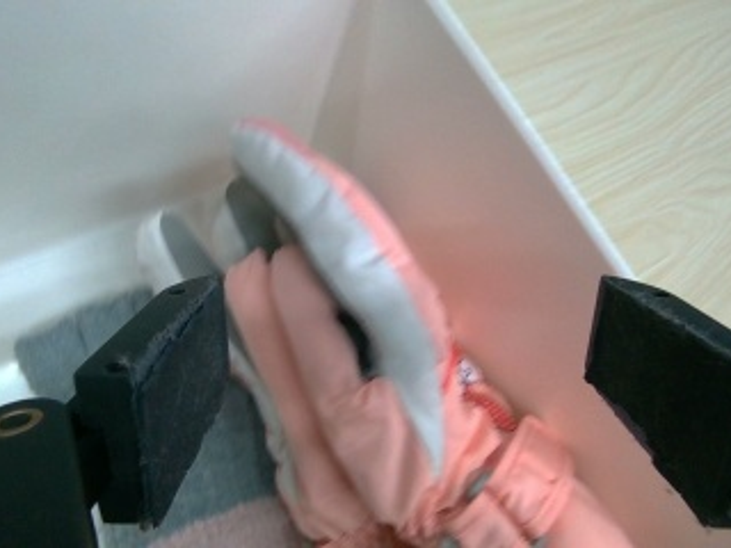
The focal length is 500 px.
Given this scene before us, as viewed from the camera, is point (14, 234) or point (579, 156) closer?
point (14, 234)

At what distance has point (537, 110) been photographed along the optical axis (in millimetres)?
366

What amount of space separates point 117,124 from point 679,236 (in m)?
0.37

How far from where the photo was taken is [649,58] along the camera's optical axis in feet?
1.41

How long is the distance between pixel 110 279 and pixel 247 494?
0.12 meters

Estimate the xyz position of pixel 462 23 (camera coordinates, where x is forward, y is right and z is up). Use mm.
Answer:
(375, 74, 190)

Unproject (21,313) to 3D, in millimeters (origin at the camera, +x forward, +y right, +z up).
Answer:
(223, -156, -18)

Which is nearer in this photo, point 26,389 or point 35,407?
point 35,407

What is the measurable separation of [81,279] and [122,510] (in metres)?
0.20

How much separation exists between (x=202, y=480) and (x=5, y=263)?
13.5 cm

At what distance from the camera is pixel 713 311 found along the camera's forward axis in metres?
0.35

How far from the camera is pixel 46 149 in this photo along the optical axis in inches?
7.75

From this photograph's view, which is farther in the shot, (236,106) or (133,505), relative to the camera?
(236,106)

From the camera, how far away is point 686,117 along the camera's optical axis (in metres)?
0.41

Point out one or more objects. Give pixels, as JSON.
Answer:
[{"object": "pink glove", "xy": [339, 387]}]

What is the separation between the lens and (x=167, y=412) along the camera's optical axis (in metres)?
0.07

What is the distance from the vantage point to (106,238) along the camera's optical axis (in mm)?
245

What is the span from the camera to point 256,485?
22.4 cm
